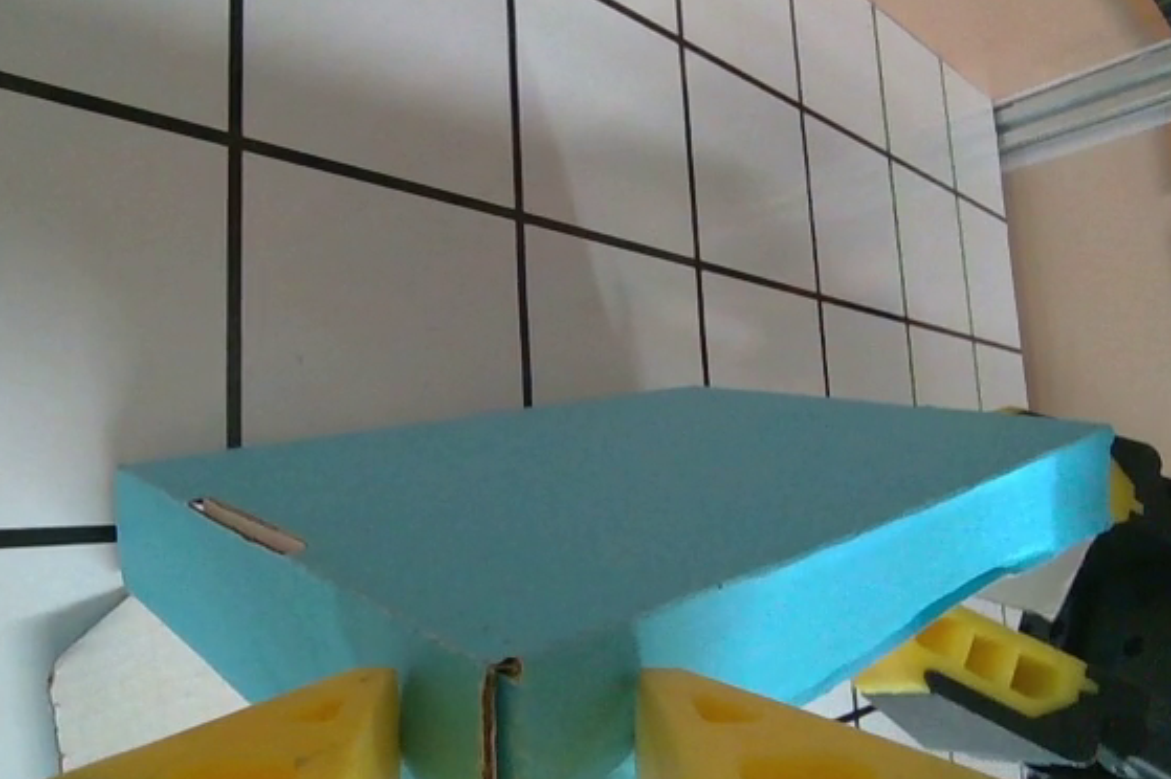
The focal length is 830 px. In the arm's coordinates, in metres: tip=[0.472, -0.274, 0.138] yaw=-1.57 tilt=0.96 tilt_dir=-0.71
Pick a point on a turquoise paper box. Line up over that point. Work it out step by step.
Turquoise paper box: at (755, 541)
Where the gripper would land: (515, 706)
Error right in the image ≈ 0.045 m
Error up in the image ≈ 0.019 m
Image right, in the arm's axes = (cos(yaw), sin(yaw)) = (cos(-1.57), sin(-1.57)) = (0.001, -1.000)
Image up, in the arm's axes = (-sin(yaw), cos(yaw)) = (1.000, 0.001)
Move = error right · image right + error up · image up = 0.045 · (0.001, -1.000) + 0.019 · (1.000, 0.001) = (0.019, -0.045) m
Target = tip + move = (0.472, -0.274) + (0.019, -0.045) = (0.491, -0.319) m
Distance to move = √(0.019² + (-0.045)²) = 0.049 m
Lined up before the move (within 0.02 m)? 0.049 ≥ 0.02, so no
